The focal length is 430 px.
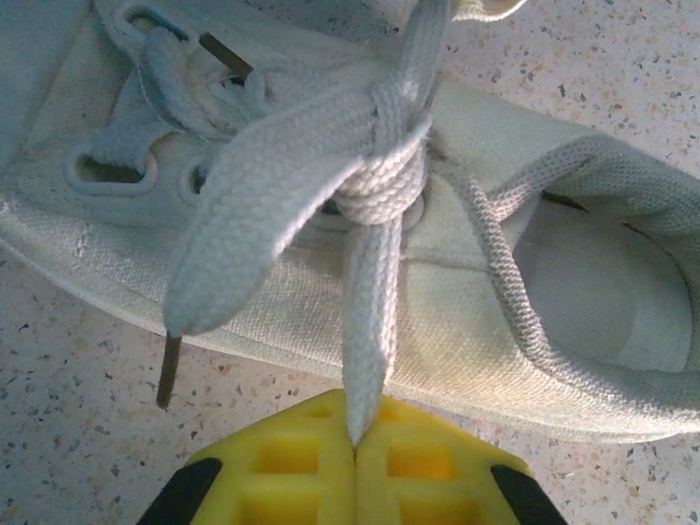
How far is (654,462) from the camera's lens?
15.7 cm

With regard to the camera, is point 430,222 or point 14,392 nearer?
point 430,222

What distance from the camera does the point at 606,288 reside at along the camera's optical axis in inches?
5.21

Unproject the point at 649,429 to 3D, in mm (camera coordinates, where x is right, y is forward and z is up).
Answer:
(63, 88, -35)

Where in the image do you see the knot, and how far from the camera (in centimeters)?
(381, 186), 7.2 centimeters

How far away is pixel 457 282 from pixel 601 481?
13.4cm

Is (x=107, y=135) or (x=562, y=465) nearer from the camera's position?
(x=107, y=135)

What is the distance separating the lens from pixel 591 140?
0.081 m

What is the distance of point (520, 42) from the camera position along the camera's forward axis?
17.4 centimetres

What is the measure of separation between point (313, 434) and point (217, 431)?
86 mm

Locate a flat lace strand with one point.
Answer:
(366,328)

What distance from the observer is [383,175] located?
7.1cm

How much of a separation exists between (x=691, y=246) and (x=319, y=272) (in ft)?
0.285

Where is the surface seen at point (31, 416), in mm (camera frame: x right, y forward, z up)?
(-103, 136, -50)

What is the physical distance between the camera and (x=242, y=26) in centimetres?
10.6

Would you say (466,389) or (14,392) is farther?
(14,392)

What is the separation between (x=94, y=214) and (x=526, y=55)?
0.556 feet

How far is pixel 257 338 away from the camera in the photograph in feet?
0.351

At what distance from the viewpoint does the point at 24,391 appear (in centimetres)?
13.7
